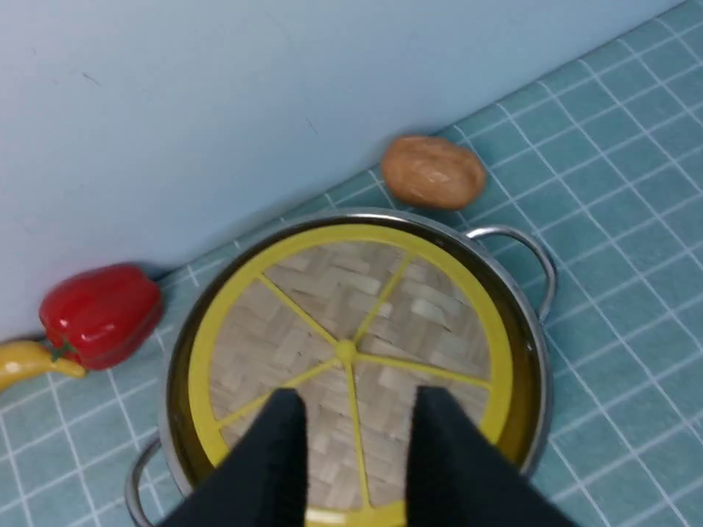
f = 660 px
**What margin of depth does the spot at (233, 247) have over the lid at (348, 345) in metres? Tell me briefly.**
Something like 0.156 m.

**Relative to the spot at (452, 249), how far back does the spot at (508, 25) sit in metres? Tell me briefly.**
About 0.070 m.

**Estimate how far from the lens the spot at (580, 268) is. [metres] Tell me briefly.**
The depth is 0.542 m.

**Looking at this photo, what's the depth of the spot at (625, 410) in metres? Tell me briefly.**
Looks like 0.493 m.

**How far from the camera would you say the spot at (203, 456) is in metres? Tell me briefly.**
0.088 m, roughly.

**distance from camera to the spot at (146, 89) in metres? Tell me briefly.**
The depth is 0.385 m.

**I want to know how far the spot at (580, 268) is from the lid at (348, 345). [metres] Tell me briefly.**
About 0.229 m.

